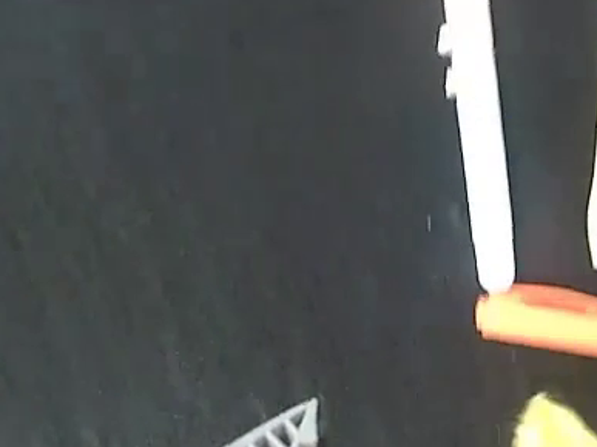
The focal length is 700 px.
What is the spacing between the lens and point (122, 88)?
23.1 cm

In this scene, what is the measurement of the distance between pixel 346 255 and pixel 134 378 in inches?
3.26

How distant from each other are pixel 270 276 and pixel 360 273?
1.16 inches

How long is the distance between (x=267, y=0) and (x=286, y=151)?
4.7 centimetres

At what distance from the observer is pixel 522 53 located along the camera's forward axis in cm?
21.4

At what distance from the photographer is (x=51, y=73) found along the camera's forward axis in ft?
0.765

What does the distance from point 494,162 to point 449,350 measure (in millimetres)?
63

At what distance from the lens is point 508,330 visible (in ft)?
0.719

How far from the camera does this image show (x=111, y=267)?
236mm

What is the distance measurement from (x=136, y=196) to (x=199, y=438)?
8.4cm

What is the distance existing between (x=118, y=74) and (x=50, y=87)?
0.073 feet

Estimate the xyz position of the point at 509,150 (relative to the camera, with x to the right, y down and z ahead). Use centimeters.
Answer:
(6.7, -2.3, 21.7)

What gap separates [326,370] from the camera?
0.231 meters

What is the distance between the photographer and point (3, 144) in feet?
0.777

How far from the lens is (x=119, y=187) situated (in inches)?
9.21

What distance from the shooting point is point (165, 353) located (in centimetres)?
23.8

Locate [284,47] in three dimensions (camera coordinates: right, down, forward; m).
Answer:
(-0.004, -0.055, 0.223)

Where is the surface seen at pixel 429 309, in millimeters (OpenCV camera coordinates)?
(43, 28, 225)
